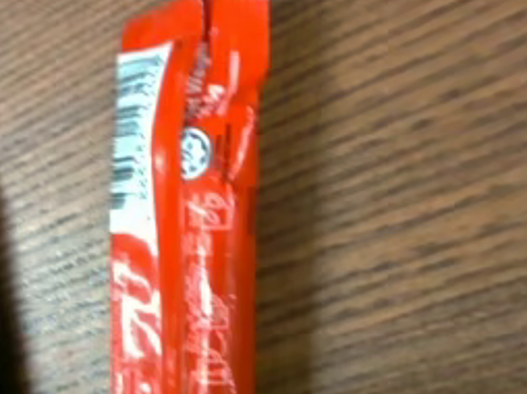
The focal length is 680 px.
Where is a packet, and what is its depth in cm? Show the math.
Position in the image: (193, 63)
Edges: (110, 285), (253, 290)
Span in the image = sqrt((253 - 110)**2 + (290 - 285)**2) = 143 px
Physical span ~ 2.4 cm
Depth = focal length * physical span / span in the image = 680 * 2.4 / 143 = 11.4 cm
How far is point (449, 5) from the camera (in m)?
0.108
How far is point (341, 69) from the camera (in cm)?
11.3
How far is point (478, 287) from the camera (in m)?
0.106
